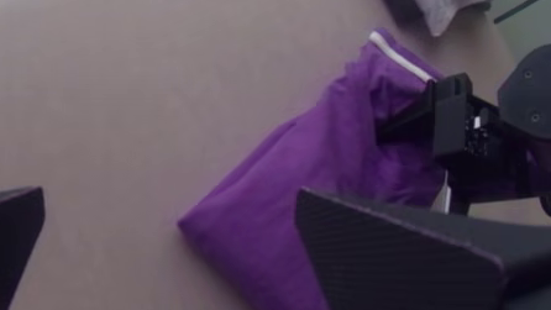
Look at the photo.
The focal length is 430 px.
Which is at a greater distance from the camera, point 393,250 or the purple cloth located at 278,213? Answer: The purple cloth located at 278,213 is the more distant one.
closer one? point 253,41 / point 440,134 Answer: Point 440,134 is the nearer one.
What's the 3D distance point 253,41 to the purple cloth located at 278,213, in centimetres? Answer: Approximately 16.3 cm.
